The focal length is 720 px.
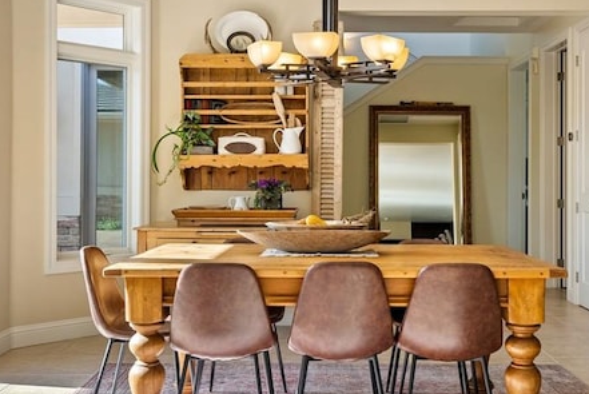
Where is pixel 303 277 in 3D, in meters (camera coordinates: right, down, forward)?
(0.04, 0.30, 2.69)

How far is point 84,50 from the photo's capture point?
521cm

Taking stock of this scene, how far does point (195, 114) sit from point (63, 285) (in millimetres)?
1527

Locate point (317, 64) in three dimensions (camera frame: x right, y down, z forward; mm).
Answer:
(106, -610, 3335)

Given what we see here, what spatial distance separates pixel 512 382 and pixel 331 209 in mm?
2891

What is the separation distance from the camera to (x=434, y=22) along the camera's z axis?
721 centimetres

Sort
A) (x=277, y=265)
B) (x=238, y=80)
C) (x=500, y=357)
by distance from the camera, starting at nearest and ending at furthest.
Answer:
1. (x=277, y=265)
2. (x=500, y=357)
3. (x=238, y=80)

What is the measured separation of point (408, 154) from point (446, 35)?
188 cm

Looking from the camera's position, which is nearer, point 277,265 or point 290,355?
point 277,265

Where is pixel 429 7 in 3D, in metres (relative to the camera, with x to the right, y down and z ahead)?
(1.03, -1.44, 5.47)

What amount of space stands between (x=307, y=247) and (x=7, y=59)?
2.75 m

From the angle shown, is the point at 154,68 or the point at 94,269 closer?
the point at 94,269

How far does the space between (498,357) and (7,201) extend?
11.0 ft

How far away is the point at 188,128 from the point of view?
17.5 ft

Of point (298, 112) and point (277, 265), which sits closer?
point (277, 265)

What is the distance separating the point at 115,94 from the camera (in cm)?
541

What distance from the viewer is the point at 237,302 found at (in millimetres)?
2703

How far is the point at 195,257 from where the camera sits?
3.09 metres

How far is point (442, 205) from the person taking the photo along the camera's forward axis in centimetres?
914

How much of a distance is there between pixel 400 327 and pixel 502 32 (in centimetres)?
524

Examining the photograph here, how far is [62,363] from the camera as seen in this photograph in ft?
14.4

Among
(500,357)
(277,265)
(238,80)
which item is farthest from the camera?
(238,80)

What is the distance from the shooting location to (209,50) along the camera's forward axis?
18.0 ft
